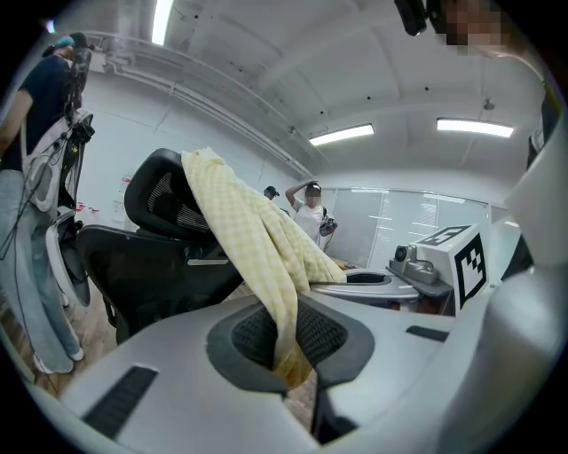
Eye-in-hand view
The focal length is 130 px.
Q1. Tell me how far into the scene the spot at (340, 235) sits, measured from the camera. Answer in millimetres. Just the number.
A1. 2804

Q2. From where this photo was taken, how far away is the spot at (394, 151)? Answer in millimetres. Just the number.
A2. 2212

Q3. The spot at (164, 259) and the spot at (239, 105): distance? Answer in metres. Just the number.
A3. 3.347

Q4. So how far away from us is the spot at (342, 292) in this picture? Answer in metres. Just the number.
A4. 0.098

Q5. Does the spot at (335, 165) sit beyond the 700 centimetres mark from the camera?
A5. no

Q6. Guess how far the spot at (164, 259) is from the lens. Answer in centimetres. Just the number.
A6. 20.0

